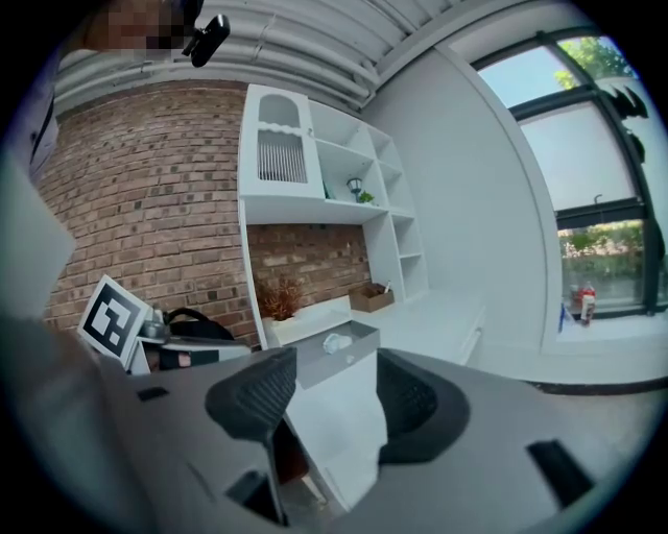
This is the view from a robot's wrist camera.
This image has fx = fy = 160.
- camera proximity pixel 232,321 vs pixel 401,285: Pixel 232,321.
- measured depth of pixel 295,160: 20.8 inches.
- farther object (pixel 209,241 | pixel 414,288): Pixel 414,288.
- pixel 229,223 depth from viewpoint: 25.3 inches.
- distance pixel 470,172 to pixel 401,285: 32.4 inches.
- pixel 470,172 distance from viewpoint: 27.3 inches.
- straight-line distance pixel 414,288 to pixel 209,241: 46.7 inches.
